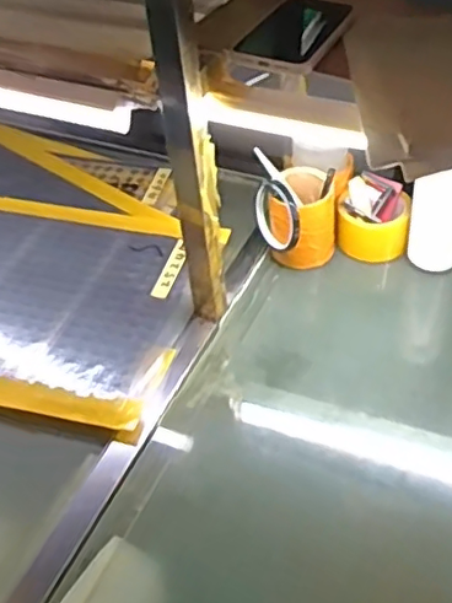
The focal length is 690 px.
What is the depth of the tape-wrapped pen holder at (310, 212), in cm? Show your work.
Edge pixels: (303, 167), (302, 270)
True size: about 13.2 cm
Apparent size = sqrt((303 - 302)^2 + (270 - 167)^2) = 103 px
Depth = focal length * true size / apparent size = 690 * 13.2 / 103 = 88.4 cm
